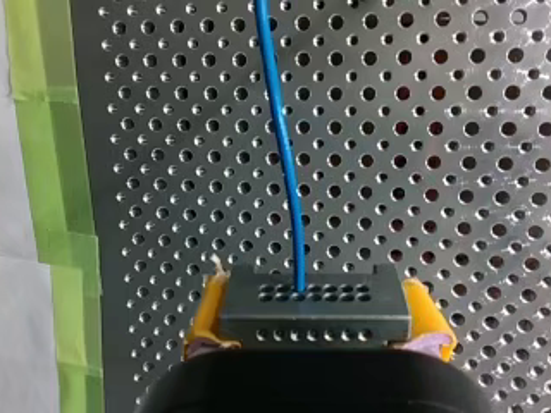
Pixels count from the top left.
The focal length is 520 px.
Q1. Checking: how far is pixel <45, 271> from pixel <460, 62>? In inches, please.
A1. 12.8 inches.

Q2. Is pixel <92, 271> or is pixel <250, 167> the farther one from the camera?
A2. Pixel <92, 271>.

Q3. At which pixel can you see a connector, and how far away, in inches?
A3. <314, 305>, 4.1 inches

